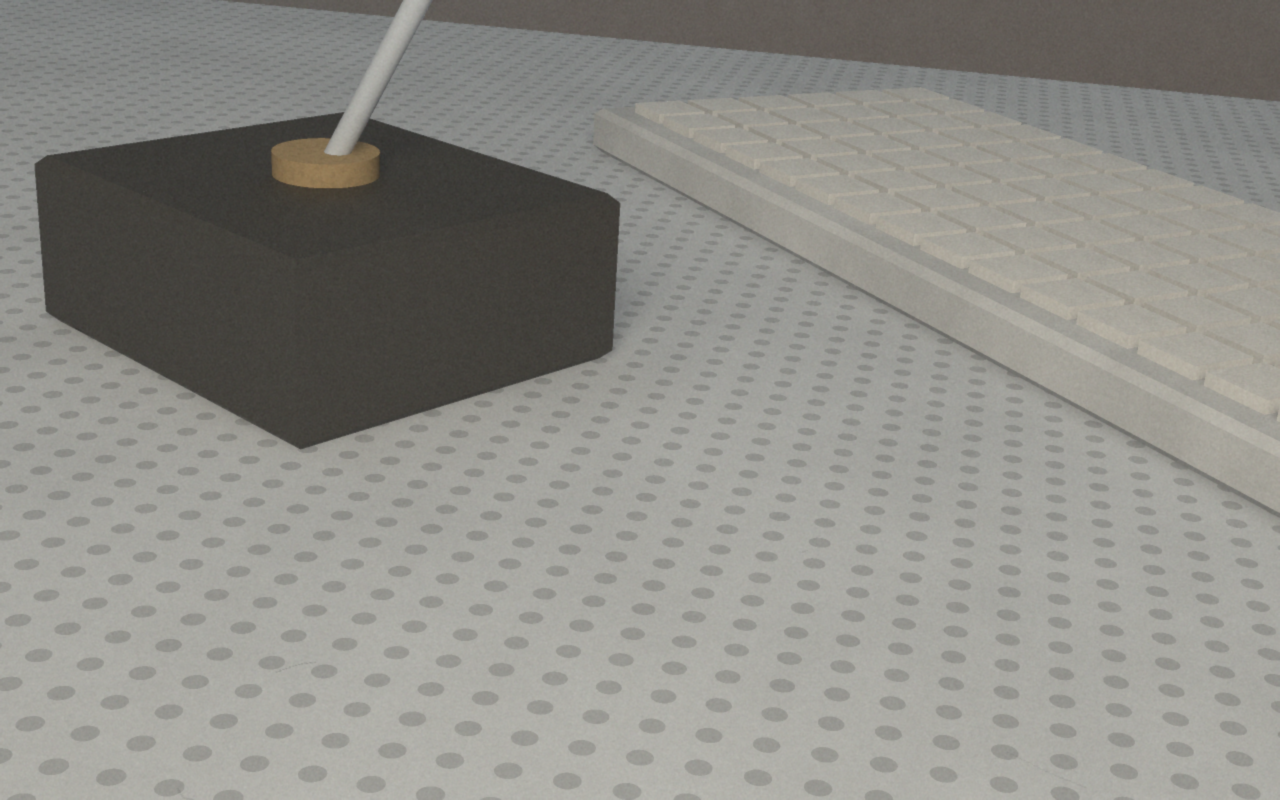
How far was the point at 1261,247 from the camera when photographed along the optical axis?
0.425m

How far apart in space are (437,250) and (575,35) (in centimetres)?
43.1

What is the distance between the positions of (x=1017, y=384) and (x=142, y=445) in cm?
18.4

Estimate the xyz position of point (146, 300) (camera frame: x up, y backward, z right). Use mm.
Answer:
(20, -344, -99)

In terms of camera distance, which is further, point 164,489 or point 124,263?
point 124,263

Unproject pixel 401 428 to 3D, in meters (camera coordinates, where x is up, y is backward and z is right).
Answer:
(-0.006, -0.333, -0.046)

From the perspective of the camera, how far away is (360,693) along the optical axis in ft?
0.800

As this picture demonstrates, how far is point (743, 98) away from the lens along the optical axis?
1.821 feet

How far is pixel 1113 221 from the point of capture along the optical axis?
44.0 centimetres

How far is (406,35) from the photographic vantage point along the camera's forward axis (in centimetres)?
34.6

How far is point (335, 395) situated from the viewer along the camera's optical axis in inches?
12.61

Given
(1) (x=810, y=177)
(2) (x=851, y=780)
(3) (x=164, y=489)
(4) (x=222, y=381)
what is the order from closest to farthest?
(2) (x=851, y=780) < (3) (x=164, y=489) < (4) (x=222, y=381) < (1) (x=810, y=177)

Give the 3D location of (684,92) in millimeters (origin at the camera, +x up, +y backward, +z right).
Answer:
(115, -641, 17)

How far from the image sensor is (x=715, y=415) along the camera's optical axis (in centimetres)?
34.8

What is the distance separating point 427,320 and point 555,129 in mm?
254

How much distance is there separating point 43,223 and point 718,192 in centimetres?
19.0

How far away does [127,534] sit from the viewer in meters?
0.285

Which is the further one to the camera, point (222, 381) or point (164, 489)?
point (222, 381)

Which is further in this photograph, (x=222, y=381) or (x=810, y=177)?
(x=810, y=177)

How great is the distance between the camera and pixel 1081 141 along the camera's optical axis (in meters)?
0.602

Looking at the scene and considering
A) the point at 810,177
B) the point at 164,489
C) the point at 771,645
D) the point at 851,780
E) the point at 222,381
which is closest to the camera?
the point at 851,780

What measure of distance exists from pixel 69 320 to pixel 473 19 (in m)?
3.041

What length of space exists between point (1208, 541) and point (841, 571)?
0.071m
